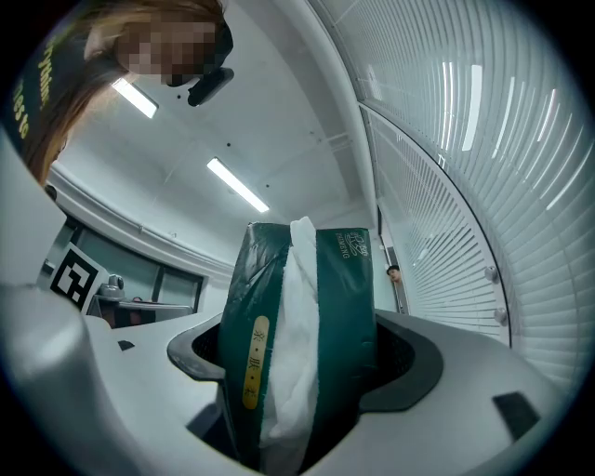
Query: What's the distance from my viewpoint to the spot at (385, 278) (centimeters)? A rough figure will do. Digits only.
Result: 192
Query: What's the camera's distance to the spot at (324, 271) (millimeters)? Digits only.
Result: 87
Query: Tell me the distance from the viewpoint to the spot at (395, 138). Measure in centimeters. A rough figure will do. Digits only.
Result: 56
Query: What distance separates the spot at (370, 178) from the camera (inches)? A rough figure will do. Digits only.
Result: 56
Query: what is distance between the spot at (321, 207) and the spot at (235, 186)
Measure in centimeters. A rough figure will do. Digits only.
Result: 208
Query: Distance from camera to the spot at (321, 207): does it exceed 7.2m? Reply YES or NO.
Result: NO
